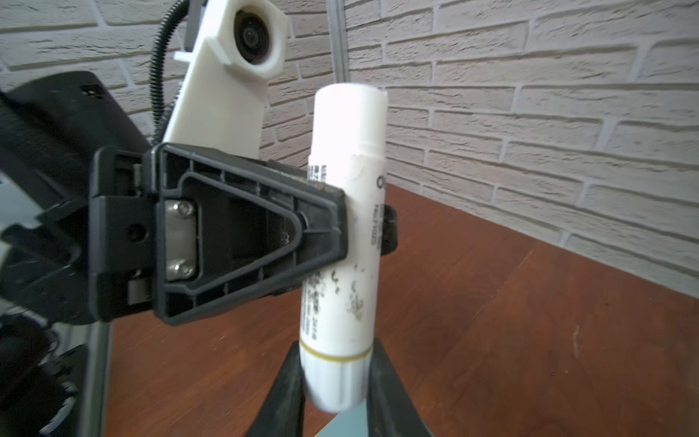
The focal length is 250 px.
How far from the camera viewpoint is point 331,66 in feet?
2.423

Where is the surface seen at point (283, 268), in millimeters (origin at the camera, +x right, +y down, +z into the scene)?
(-15, 15, 73)

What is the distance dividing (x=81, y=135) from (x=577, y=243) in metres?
0.673

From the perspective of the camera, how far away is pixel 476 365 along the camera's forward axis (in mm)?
307

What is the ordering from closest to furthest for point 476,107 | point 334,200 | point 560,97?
point 334,200 < point 560,97 < point 476,107

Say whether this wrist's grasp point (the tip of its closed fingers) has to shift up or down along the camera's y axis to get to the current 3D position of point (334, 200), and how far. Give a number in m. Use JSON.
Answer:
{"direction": "up", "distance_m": 0.053}

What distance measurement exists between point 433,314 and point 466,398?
107 millimetres

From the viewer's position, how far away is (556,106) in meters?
0.412

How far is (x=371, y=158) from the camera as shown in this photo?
0.224 ft

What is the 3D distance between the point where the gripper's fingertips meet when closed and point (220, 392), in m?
0.315

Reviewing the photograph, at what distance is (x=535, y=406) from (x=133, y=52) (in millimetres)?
798

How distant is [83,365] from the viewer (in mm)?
362

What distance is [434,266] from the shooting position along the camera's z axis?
0.452 meters

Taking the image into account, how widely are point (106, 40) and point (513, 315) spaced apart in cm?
80.2

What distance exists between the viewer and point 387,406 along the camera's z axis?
0.063m

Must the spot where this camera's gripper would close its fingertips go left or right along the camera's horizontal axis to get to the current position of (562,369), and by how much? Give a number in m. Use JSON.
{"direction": "right", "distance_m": 0.273}

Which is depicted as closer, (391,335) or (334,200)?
(334,200)

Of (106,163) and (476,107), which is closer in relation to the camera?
(106,163)

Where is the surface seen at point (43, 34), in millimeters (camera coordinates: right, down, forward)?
(-477, -275, 401)

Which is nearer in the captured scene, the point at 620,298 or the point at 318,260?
the point at 318,260

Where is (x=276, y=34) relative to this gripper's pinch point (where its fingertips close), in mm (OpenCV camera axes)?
(-28, -133, 27)

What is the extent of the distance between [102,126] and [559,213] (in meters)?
0.642

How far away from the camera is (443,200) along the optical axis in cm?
64.7

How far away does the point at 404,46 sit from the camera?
0.582 meters

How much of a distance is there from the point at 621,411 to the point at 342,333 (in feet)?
1.263

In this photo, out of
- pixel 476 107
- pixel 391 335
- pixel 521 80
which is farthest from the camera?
pixel 476 107

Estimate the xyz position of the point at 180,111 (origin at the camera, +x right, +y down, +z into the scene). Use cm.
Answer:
(-7.2, -4.5, 11.5)
